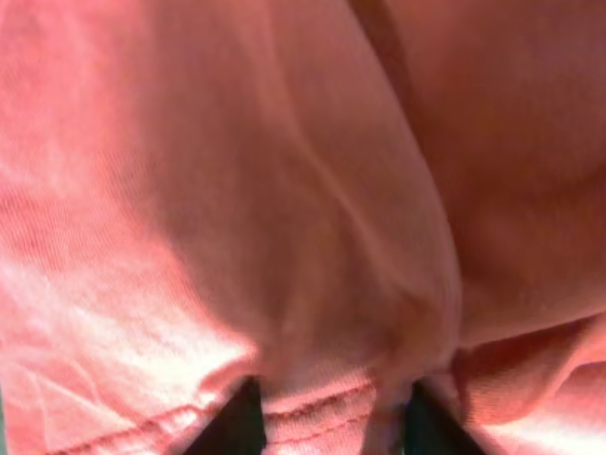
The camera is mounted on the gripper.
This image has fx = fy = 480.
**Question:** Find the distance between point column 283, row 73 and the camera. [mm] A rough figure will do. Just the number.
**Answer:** 93

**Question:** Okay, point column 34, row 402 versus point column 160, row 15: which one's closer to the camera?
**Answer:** point column 160, row 15

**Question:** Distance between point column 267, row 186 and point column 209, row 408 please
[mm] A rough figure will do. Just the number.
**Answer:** 58

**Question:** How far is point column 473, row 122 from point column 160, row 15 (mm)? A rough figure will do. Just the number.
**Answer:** 64

